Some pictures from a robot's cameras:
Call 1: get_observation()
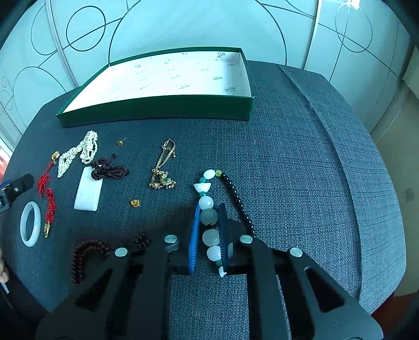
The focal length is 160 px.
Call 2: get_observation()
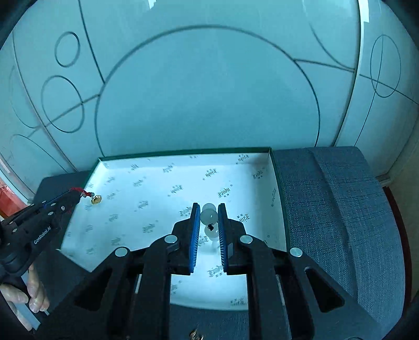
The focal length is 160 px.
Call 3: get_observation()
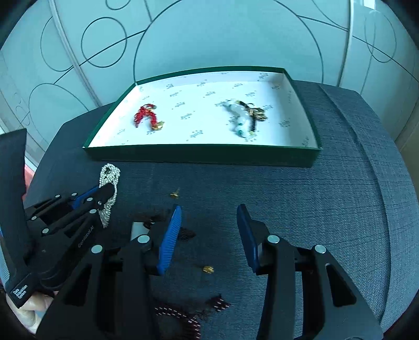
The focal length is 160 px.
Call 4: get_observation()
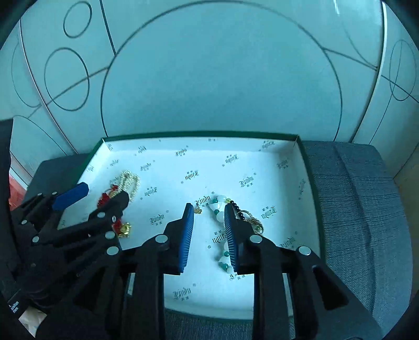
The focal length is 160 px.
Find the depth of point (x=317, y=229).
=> 12.2 cm.
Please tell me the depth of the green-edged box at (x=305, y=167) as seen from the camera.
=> 16.7 cm.
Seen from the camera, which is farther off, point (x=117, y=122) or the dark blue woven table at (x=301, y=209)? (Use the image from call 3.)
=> Point (x=117, y=122).
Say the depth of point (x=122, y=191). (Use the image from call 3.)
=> 18.3 cm.
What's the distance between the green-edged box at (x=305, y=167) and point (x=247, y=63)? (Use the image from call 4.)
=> 15.7 cm.
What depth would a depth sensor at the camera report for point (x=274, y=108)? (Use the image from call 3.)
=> 22.4 cm.
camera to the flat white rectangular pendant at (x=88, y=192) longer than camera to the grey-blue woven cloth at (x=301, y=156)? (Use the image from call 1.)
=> Nope.
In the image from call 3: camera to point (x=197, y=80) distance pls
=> 29.4 cm.
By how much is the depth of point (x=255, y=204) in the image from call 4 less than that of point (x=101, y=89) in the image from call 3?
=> 17.4 cm.
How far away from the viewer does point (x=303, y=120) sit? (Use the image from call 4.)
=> 24.6 cm.
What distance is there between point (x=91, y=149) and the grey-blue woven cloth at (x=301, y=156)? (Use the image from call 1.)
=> 24.9 cm.
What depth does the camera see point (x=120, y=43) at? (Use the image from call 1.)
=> 27.3 cm.
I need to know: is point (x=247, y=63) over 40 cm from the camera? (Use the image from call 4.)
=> Nope.
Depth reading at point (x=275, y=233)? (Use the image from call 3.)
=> 13.1 cm.
